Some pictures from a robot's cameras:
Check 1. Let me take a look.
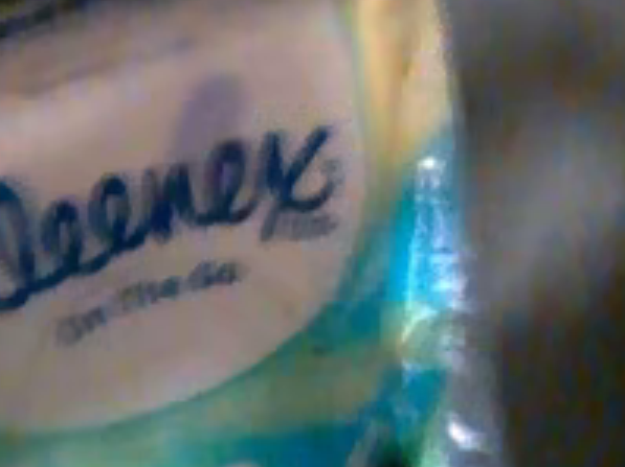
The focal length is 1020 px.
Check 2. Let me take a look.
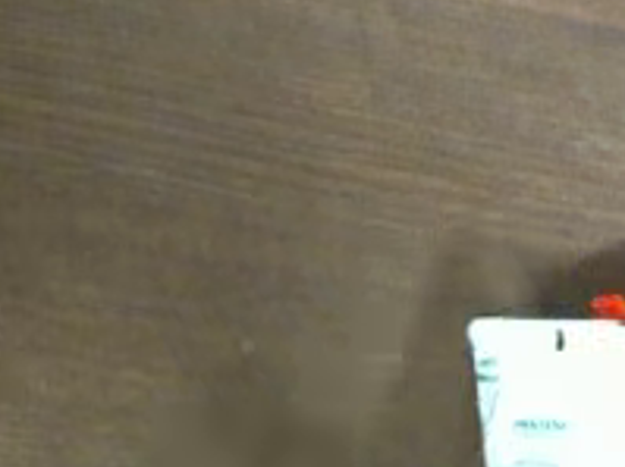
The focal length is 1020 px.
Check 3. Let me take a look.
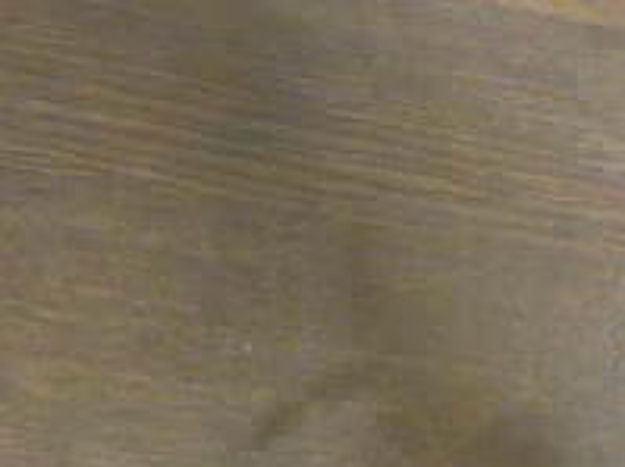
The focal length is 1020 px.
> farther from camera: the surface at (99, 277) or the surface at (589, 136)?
The surface at (589, 136).
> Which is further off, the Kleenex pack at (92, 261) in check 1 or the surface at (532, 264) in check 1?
The surface at (532, 264) in check 1.
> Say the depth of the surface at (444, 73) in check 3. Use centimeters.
44.8 centimetres.
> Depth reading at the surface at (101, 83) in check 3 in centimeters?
40.5 centimetres.
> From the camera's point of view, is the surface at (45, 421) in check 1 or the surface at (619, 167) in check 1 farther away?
The surface at (619, 167) in check 1.
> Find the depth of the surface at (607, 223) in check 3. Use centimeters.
45.6 centimetres.
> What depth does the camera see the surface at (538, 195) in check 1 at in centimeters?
14.0 centimetres.
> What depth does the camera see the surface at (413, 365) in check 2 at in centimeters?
42.0 centimetres.
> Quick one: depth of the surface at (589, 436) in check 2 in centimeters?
39.8 centimetres.
